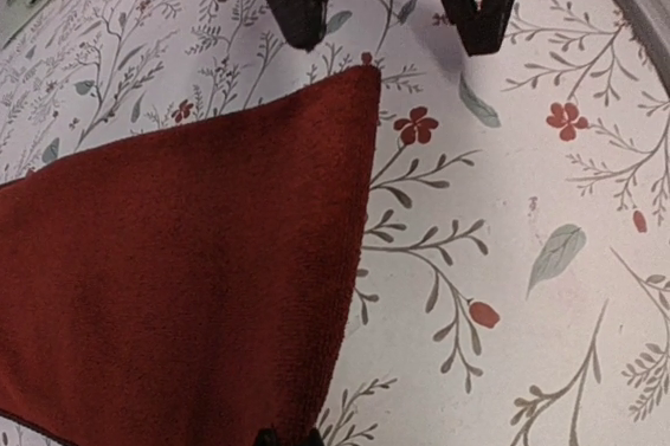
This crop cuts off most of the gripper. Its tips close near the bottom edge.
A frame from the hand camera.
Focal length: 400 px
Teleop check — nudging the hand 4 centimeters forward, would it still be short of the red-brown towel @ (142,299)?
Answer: Yes.
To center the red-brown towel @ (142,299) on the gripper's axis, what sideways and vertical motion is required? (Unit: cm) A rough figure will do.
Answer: 6 centimeters to the left and 0 centimeters up.
